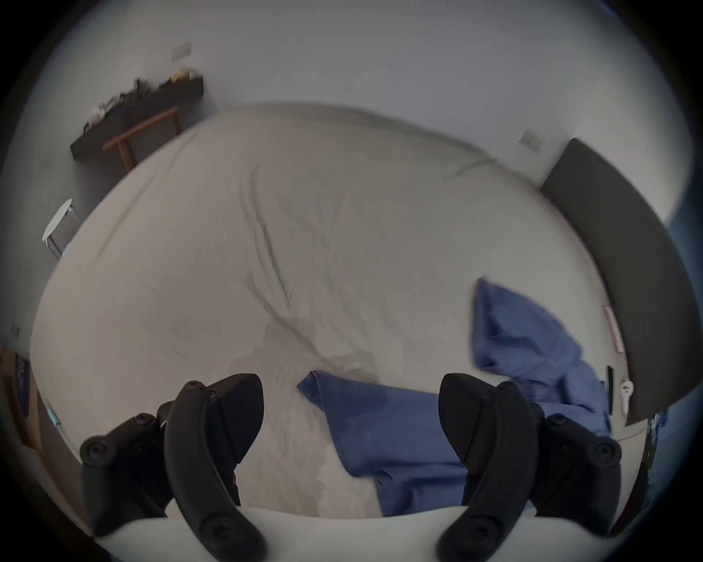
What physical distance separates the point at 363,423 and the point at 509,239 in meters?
0.49

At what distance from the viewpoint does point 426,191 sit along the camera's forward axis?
1.383 feet

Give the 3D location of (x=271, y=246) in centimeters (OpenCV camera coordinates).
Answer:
(-10.7, -4.7, 26.1)

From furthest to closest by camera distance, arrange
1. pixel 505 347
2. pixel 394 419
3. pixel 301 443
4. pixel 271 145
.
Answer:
1. pixel 271 145
2. pixel 505 347
3. pixel 394 419
4. pixel 301 443

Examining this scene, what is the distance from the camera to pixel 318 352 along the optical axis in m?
0.20

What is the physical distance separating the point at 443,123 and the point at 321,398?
1272 millimetres

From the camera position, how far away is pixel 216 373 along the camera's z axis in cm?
16.4

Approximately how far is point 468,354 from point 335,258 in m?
0.21

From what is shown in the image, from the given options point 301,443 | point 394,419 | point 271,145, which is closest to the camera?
point 301,443

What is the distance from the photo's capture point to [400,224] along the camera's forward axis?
33.4 centimetres

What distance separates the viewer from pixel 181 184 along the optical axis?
12.12 inches

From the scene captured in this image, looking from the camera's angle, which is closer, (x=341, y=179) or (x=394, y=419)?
(x=394, y=419)

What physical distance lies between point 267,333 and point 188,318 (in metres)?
0.10

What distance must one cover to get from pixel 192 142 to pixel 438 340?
0.81 meters

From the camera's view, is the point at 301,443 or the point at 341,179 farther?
the point at 341,179

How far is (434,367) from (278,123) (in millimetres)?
794

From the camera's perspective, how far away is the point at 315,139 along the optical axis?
1.603 feet

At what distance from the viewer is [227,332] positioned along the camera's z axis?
0.19 meters

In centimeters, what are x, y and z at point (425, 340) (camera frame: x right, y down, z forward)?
(8.6, 6.8, 22.7)

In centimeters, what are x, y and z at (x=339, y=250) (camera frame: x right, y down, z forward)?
(-1.6, -4.2, 27.8)

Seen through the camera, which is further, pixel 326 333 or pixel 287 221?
pixel 287 221

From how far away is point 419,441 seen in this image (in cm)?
16.3

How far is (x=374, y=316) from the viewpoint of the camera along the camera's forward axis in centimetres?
23.3
